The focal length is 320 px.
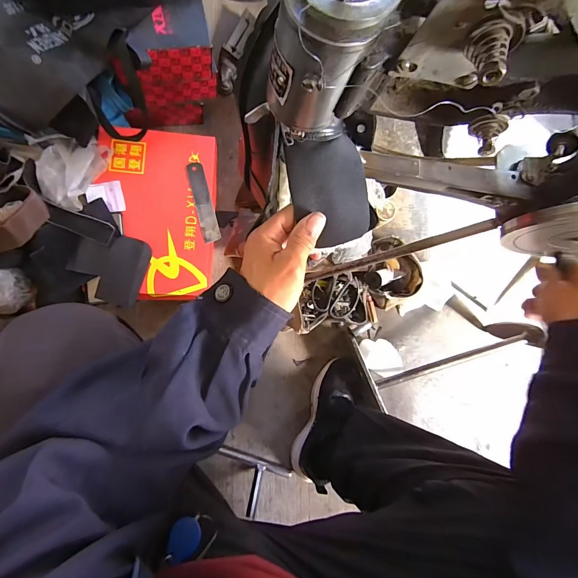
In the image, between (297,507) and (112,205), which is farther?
(297,507)

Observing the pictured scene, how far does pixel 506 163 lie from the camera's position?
1.417 ft

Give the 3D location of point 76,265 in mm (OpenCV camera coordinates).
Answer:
(-374, -42, 540)

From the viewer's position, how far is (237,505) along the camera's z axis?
69.1 centimetres

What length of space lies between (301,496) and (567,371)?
57.9cm

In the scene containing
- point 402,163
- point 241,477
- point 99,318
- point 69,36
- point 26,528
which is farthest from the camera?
point 241,477

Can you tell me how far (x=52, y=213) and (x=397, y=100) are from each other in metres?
0.552

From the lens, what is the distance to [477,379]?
844 millimetres

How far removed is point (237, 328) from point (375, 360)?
54.6 centimetres

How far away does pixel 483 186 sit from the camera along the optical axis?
35.7 cm

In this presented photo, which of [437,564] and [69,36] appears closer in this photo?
[437,564]

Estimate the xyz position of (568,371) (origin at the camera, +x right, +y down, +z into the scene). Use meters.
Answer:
(0.286, 0.084, 0.360)

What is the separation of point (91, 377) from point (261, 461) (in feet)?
1.769

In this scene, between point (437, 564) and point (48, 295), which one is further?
point (48, 295)

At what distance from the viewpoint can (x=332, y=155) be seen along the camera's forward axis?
31.0 cm

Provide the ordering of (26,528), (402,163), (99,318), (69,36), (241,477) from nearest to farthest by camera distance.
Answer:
1. (26,528)
2. (99,318)
3. (402,163)
4. (69,36)
5. (241,477)

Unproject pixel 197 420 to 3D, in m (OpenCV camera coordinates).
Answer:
(-0.071, 0.100, 0.248)

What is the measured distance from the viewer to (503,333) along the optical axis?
82.4 centimetres

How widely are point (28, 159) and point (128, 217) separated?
176mm

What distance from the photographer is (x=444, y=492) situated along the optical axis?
1.311 ft

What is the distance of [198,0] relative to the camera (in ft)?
1.634

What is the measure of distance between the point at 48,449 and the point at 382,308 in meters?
0.700

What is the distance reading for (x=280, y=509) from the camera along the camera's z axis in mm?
708
